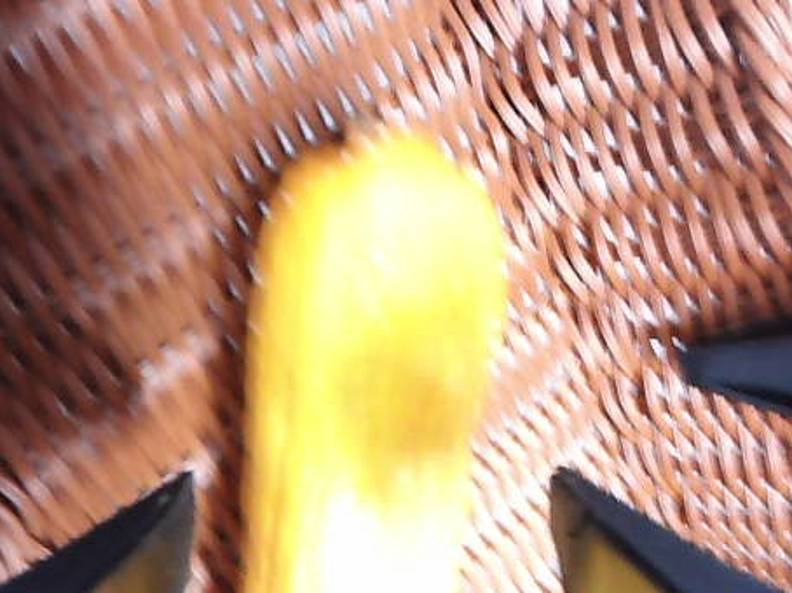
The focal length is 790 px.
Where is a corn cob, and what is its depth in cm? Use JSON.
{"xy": [361, 442], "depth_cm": 17.1}
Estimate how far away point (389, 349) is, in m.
0.169
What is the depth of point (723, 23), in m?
0.174
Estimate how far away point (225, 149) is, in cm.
18.9
